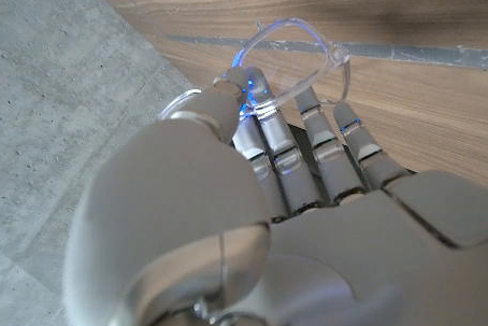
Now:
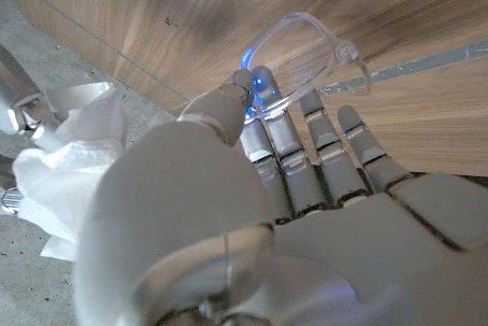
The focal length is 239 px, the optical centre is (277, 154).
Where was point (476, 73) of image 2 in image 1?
[397, 74]
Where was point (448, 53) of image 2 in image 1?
[378, 47]
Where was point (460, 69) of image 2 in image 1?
[386, 65]
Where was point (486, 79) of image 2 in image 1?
[403, 82]
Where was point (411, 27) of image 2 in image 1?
[351, 8]
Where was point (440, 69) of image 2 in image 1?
[370, 59]
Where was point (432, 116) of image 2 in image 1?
[360, 101]
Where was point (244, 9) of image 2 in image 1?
out of view
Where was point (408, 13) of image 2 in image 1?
out of view
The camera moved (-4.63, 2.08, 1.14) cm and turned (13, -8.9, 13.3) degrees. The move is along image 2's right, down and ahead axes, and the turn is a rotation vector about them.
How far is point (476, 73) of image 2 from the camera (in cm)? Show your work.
Same point in image 1: (397, 74)
Lens distortion: small, but non-square pixels can throw off triangulation
Depth by eye: about 24.1 cm
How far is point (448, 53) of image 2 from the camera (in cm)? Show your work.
Same point in image 1: (378, 47)
Lens distortion: small, but non-square pixels can throw off triangulation
Depth by eye: about 23.5 cm
